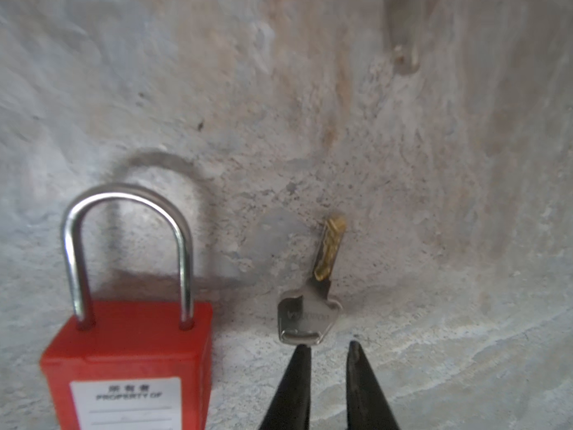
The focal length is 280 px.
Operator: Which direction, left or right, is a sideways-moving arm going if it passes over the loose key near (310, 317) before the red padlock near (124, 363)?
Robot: Left
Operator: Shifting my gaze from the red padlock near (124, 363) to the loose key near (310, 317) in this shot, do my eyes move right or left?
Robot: Right
